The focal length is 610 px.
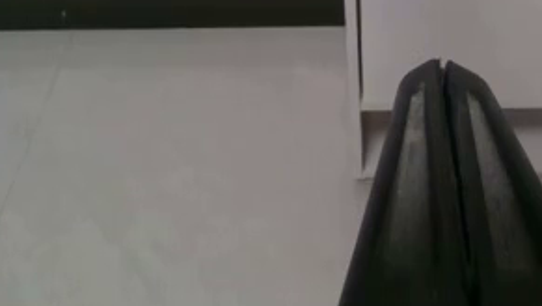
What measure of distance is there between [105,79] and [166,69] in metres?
0.068

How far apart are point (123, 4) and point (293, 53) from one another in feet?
0.667

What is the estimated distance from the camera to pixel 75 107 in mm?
722

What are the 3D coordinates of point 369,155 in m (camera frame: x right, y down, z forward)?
(0.099, 0.003, 0.604)

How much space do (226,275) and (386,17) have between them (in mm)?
295

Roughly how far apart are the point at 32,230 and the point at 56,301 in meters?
0.082

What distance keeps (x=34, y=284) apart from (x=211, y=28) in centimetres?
33.5

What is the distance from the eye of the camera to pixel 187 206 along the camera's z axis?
25.24 inches

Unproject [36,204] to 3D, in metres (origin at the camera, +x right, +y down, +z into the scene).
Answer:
(-0.229, 0.049, 0.667)

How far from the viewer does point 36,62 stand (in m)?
0.762

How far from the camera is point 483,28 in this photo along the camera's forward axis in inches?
17.21

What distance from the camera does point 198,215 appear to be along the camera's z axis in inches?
24.98

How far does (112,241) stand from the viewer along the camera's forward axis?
24.95 inches

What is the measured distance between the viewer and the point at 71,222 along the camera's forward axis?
650 mm

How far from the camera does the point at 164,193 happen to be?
2.140 ft

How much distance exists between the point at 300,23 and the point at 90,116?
0.258 m

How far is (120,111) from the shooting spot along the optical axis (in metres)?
0.713

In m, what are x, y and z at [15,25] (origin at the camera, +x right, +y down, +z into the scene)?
(-0.296, -0.153, 0.777)
